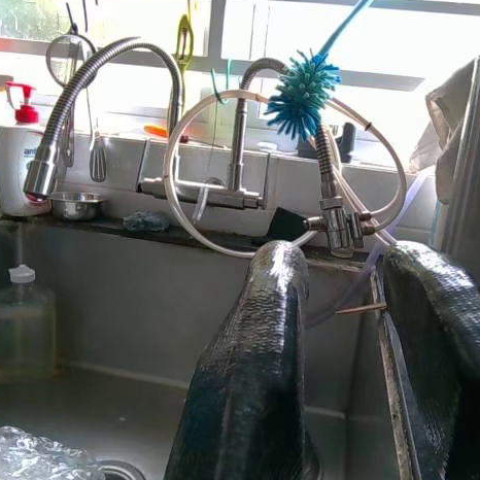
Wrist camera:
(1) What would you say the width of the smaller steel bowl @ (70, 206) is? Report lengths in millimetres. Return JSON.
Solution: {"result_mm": 71}
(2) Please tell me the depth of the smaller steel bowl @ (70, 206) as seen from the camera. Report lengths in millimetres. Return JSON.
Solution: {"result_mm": 610}
